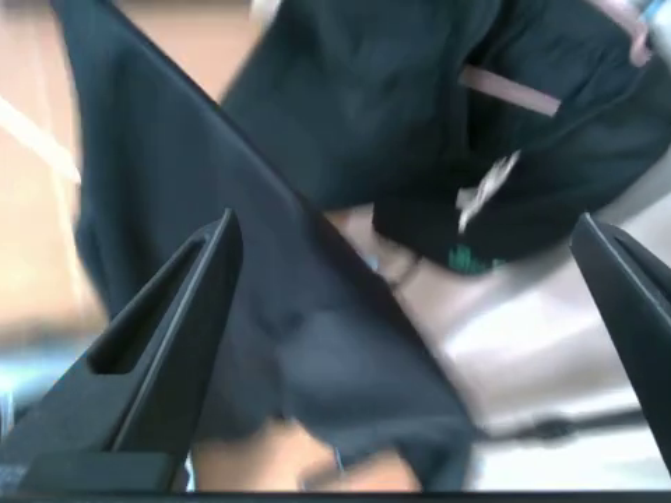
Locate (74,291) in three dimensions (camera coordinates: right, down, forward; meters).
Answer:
(-0.634, 0.098, 1.150)

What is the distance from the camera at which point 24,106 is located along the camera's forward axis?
1.306m

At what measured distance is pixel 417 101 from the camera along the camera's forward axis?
455mm

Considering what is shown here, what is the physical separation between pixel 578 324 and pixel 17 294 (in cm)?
122.0

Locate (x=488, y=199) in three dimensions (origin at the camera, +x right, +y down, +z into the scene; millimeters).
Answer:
(195, -66, 555)

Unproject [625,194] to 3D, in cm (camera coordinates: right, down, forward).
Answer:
(34.3, -6.7, 50.1)

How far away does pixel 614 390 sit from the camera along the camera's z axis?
0.646 metres

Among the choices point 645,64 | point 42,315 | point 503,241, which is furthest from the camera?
point 42,315

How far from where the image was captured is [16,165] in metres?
1.239

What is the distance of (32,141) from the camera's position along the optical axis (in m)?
1.273

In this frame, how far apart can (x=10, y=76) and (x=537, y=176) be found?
1.469 meters

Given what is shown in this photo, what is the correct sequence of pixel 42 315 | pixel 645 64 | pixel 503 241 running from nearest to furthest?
pixel 645 64, pixel 503 241, pixel 42 315

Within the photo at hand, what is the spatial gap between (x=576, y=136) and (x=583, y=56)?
0.261ft

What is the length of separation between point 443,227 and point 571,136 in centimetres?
23.7

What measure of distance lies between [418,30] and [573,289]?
46.0cm

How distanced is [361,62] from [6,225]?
1.119 metres

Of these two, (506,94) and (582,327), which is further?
(582,327)

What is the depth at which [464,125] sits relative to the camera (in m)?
0.458

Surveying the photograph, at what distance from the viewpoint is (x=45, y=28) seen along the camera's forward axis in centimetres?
141.2

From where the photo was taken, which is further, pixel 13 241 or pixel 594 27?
pixel 13 241

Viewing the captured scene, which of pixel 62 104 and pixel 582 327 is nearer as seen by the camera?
pixel 582 327

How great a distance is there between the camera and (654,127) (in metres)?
0.420

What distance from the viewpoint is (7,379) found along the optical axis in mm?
847
